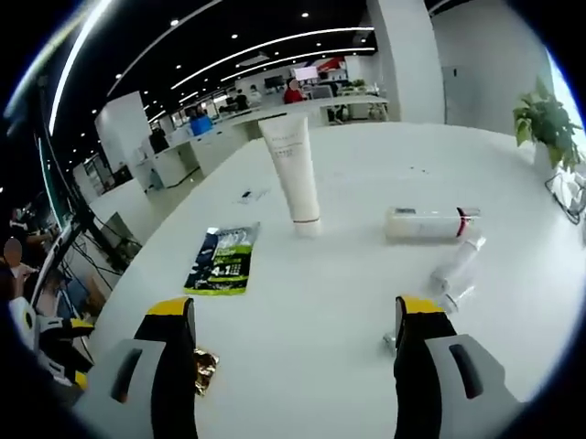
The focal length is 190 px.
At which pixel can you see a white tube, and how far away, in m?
[295,177], 0.249 m

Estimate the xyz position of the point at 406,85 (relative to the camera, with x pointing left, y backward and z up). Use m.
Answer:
(-1.381, -1.686, 1.611)

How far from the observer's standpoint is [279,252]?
296mm

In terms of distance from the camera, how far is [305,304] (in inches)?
8.53

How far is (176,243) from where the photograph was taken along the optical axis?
15.05 inches

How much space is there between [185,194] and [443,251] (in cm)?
306.7

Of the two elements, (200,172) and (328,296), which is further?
(200,172)

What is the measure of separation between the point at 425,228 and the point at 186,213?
1.819ft

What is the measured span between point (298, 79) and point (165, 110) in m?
3.858

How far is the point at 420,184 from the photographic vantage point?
0.350m

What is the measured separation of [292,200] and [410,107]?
2551 millimetres

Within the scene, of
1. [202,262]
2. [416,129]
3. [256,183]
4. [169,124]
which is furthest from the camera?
[169,124]

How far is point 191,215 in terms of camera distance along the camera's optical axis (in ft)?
1.544

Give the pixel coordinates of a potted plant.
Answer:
[545, 123]

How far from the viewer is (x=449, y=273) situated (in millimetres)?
175

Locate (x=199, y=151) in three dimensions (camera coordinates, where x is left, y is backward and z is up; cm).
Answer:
(143.9, -256.6, 97.5)

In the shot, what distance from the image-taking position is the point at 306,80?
147.95 inches

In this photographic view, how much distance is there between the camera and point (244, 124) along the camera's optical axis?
2.616 meters

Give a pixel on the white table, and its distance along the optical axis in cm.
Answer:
(347,357), 15.3 cm

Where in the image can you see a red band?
[463,222]

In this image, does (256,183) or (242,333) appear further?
(256,183)
